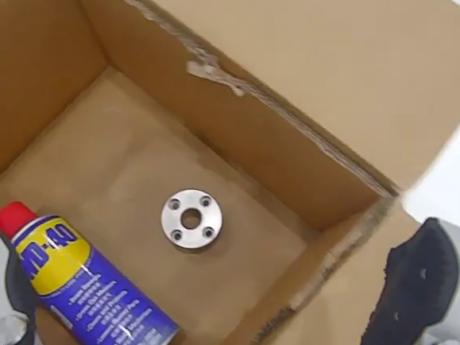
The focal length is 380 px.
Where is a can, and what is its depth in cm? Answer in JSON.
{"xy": [87, 293], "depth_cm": 31.1}
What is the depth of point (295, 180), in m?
0.31
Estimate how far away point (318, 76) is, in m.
0.23
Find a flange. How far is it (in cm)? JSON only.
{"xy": [192, 218], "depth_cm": 37.2}
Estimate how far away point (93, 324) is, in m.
0.31
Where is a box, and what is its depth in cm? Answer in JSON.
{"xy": [112, 168], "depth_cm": 39.7}
